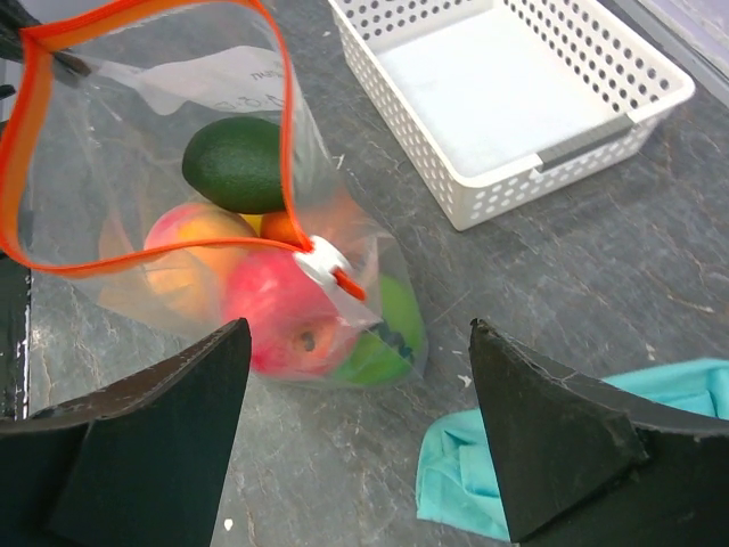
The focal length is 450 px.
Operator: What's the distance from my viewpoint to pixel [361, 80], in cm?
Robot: 48 cm
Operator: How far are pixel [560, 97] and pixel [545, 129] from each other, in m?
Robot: 0.05 m
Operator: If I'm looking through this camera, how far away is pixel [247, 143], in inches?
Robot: 10 in
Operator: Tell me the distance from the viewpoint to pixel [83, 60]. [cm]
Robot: 22 cm
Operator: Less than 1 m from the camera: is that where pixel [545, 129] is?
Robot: yep
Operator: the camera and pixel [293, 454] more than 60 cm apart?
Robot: nope
